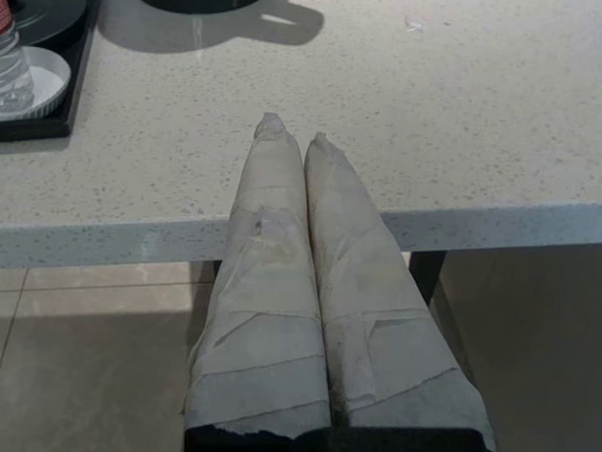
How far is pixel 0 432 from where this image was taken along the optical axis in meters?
1.12

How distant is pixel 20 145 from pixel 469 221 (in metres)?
0.30

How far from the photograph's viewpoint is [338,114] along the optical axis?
39.8cm

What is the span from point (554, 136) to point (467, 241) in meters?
0.10

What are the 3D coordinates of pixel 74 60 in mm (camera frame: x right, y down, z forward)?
(-181, -132, 425)

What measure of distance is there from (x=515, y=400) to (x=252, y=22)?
806 millimetres

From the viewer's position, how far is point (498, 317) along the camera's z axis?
1.03 meters

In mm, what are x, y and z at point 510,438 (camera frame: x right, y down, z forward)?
(363, 370, 1023)

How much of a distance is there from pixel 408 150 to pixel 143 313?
3.564ft

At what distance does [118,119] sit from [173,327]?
98.5 centimetres

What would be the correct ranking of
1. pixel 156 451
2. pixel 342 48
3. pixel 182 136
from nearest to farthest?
1. pixel 182 136
2. pixel 342 48
3. pixel 156 451

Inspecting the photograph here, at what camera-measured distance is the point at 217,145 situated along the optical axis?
0.37m

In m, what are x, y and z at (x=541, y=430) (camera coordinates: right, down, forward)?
(0.374, 0.319, 0.919)

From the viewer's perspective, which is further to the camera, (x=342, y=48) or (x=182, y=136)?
(x=342, y=48)

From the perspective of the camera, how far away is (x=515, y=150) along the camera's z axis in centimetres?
37.9

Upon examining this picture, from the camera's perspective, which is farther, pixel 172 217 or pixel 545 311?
pixel 545 311

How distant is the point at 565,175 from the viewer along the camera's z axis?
14.37 inches

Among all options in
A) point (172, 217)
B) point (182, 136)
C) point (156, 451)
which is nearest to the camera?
point (172, 217)

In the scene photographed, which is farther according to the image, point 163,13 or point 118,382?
point 118,382

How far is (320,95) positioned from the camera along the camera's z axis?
1.352 ft

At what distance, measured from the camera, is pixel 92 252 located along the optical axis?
330 mm

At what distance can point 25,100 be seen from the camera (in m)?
0.37

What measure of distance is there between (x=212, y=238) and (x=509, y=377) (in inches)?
32.82
